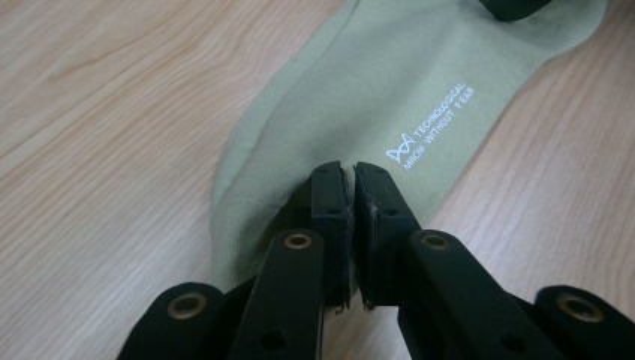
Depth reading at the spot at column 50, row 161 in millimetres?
Roughly 118 mm from the viewpoint.

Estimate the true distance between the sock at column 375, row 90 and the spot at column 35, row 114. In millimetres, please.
About 128 mm.

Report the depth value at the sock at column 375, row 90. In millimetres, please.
Its depth is about 107 mm.

